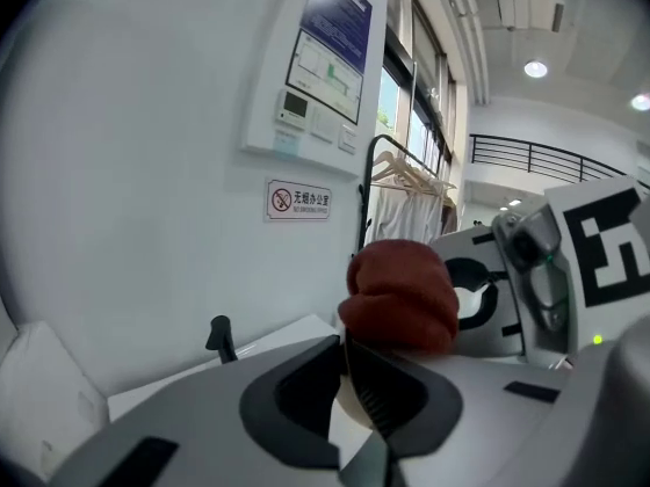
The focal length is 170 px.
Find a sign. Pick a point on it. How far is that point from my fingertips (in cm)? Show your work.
Where the fingertips would meet: pixel (349, 331), depth ≈ 11.0 cm
Sign: pixel (297, 200), depth ≈ 51.8 cm
Ahead = object depth − fingertip depth = 51.8 − 11.0 = 40.8 cm
Right of the fingertips ≈ -13.2 cm
Down from the fingertips ≈ -21.5 cm
Total distance = √(ahead² + right² + down²) = √(40.8² + (-13.2)² + (-21.5)²) = 48.0 cm
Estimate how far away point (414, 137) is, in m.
1.62
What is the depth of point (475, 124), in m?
2.98
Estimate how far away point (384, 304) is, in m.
0.09
